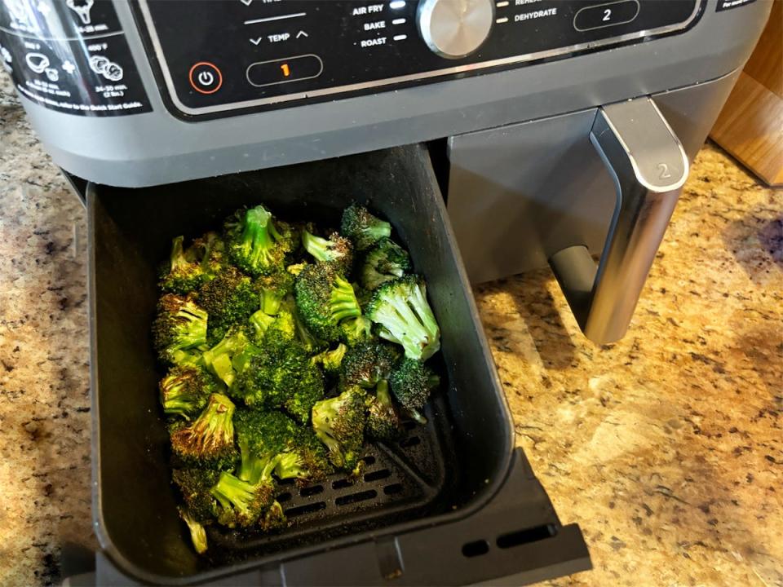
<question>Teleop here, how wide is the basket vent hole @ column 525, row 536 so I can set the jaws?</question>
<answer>0.6 cm</answer>
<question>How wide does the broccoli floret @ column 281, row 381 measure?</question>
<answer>4.5 cm</answer>
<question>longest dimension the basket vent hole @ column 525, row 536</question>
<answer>2.5 cm</answer>
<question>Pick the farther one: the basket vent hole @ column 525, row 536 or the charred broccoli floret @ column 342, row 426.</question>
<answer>the charred broccoli floret</answer>
